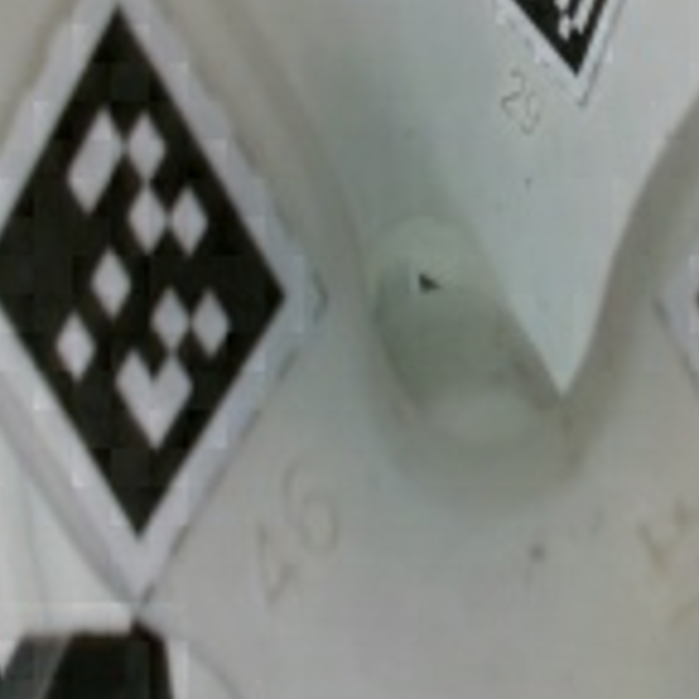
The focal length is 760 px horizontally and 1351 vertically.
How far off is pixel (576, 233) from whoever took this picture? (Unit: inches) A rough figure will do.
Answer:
7 inches.
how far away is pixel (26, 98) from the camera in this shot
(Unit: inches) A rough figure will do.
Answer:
2 inches.
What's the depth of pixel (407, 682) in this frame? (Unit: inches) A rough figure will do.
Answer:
3 inches.
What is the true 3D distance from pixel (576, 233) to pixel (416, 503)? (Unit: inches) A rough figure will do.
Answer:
5 inches.
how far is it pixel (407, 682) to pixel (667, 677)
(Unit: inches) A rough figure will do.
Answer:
1 inch.
